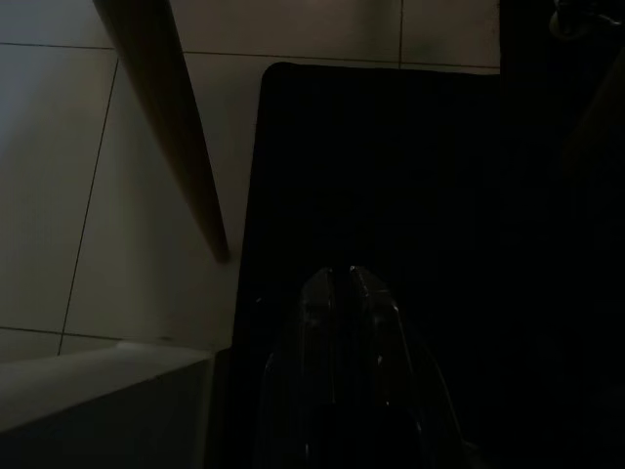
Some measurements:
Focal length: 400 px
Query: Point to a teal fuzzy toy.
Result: No teal fuzzy toy in this image
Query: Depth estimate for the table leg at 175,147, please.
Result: 378 mm
